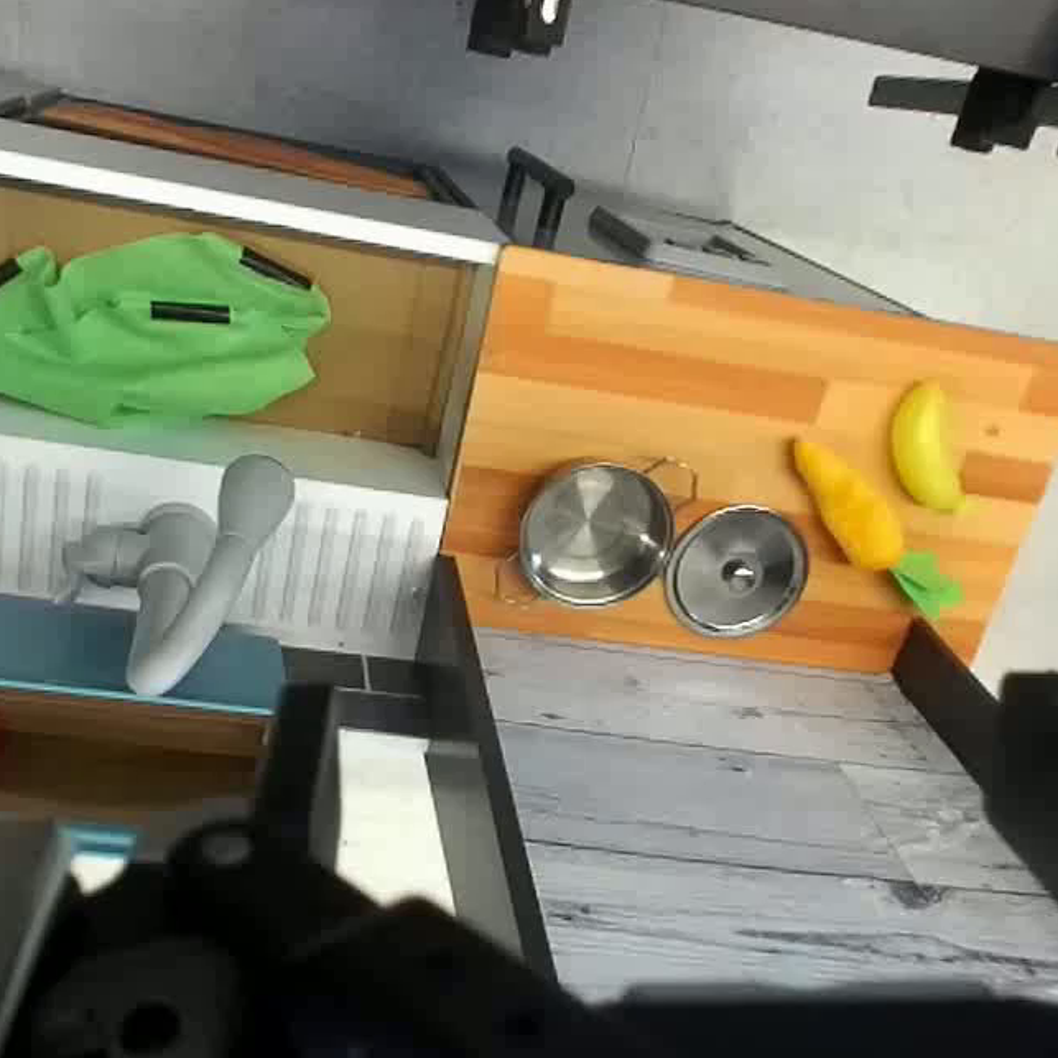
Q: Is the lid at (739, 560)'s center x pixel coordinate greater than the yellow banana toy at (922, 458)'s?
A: no
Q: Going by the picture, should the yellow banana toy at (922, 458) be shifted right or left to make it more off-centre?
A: right
